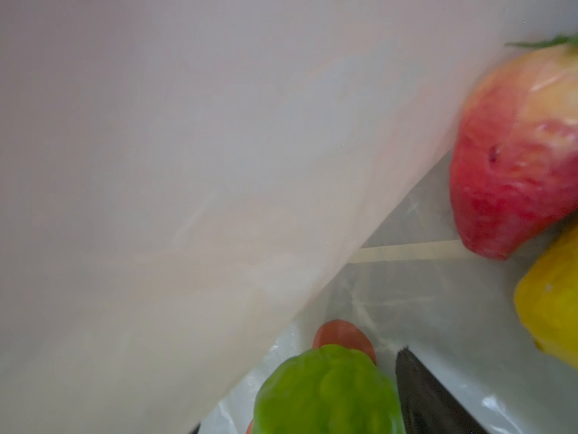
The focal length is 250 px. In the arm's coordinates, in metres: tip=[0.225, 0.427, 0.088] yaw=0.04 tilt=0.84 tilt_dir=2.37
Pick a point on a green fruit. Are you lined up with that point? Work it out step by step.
Green fruit: at (327, 400)
Going straight down, the gripper lands at: (368, 320)
Error right in the image ≈ 0.004 m
Error up in the image ≈ -0.016 m
Image right, in the arm's axes = (cos(yaw), sin(yaw)) = (cos(0.04), sin(0.04)) = (0.999, 0.040)
Image up, in the arm's axes = (-sin(yaw), cos(yaw)) = (-0.040, 0.999)
Move = error right × image right + error up × image up = 0.004 × (0.999, 0.040) + (-0.016) × (-0.040, 0.999) = (0.005, -0.016) m
Target = tip + move = (0.225, 0.427) + (0.005, -0.016) = (0.230, 0.411) m
Length of the move = √(0.005² + (-0.016)²) = 0.017 m
Lined up (within 0.02 m)? 0.017 < 0.02, so yes
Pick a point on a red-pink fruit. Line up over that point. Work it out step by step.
Red-pink fruit: at (565, 118)
Going straight down, the gripper lands at: (368, 320)
Error right in the image ≈ 0.079 m
Error up in the image ≈ 0.072 m
Image right, in the arm's axes = (cos(yaw), sin(yaw)) = (cos(0.04), sin(0.04)) = (0.999, 0.040)
Image up, in the arm's axes = (-sin(yaw), cos(yaw)) = (-0.040, 0.999)
Move = error right × image right + error up × image up = 0.079 × (0.999, 0.040) + 0.072 × (-0.040, 0.999) = (0.076, 0.075) m
Target = tip + move = (0.225, 0.427) + (0.076, 0.075) = (0.301, 0.502) m
Length of the move = √(0.076² + 0.075²) = 0.107 m
Lined up before the move (within 0.02 m)? 0.107 ≥ 0.02, so no
